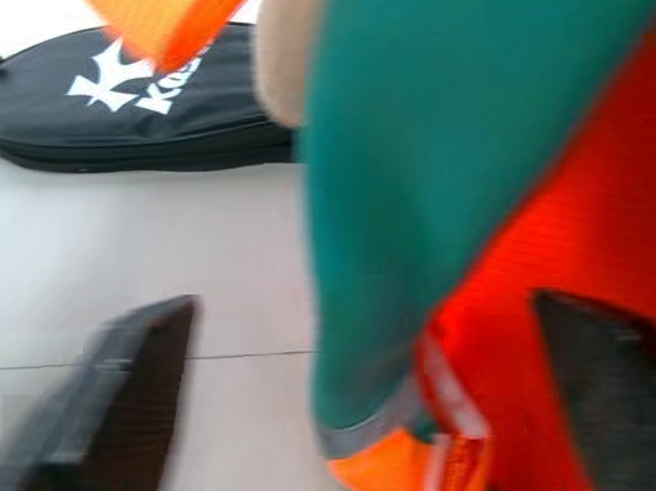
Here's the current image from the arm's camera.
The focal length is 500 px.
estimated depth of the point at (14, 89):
0.412 metres
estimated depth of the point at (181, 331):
0.092 metres
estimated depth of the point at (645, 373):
0.069 metres
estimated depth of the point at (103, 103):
0.386 metres
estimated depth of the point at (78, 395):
0.063 metres
